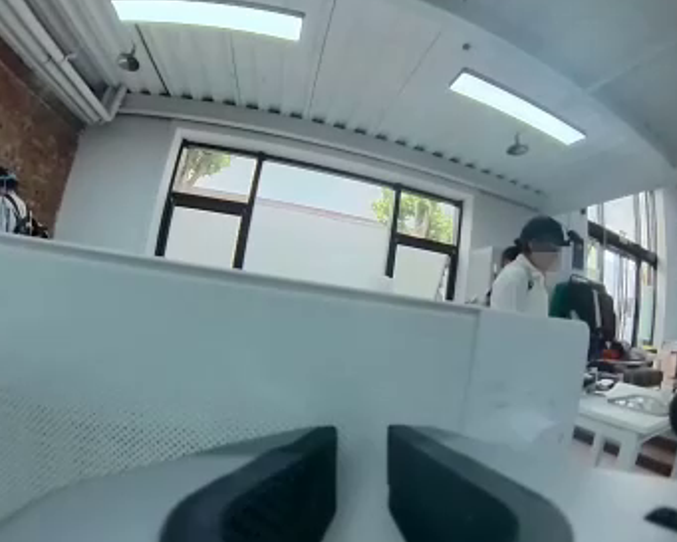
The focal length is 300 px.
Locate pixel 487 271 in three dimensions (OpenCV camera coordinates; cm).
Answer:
(171.0, -1.0, 320.5)

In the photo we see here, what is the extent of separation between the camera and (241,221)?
10.348 ft

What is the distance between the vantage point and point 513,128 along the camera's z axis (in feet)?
8.191

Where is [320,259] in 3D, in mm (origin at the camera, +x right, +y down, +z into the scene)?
(-201, -134, 3346)

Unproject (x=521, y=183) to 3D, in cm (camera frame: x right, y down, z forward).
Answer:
(247.4, -122.3, 360.6)

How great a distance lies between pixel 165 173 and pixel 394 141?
2477 millimetres

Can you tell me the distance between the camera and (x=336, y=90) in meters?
2.492

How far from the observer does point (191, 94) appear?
106.37 inches

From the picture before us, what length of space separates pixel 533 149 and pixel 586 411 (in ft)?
9.731

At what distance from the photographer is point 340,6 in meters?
1.605

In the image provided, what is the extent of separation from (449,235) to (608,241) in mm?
3675

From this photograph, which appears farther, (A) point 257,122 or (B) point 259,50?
(A) point 257,122

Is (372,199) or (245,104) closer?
(245,104)

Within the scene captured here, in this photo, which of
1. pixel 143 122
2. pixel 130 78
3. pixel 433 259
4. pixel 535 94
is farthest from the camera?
pixel 433 259

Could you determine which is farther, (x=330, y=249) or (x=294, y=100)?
(x=330, y=249)

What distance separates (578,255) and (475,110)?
3.227m

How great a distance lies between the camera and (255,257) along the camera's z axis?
318.0cm

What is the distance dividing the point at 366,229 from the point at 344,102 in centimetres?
141.9

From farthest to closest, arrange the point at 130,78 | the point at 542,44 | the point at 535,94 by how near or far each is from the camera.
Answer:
1. the point at 130,78
2. the point at 535,94
3. the point at 542,44

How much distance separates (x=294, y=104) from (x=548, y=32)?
2.255m

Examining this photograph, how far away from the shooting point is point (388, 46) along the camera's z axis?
189.3 centimetres

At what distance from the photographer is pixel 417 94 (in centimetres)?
236.3

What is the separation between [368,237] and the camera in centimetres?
348.0
